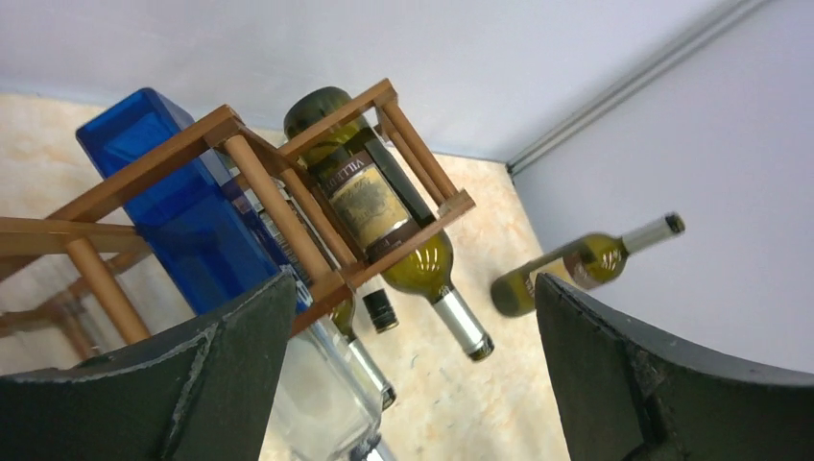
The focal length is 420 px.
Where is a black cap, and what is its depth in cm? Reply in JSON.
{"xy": [377, 302], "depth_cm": 48.3}
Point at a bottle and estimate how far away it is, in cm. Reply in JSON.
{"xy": [586, 261], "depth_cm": 56.4}
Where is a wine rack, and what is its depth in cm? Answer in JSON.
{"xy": [69, 232], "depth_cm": 22.6}
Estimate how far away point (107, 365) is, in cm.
7.1
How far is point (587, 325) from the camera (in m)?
0.103
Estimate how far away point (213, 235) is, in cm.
25.9
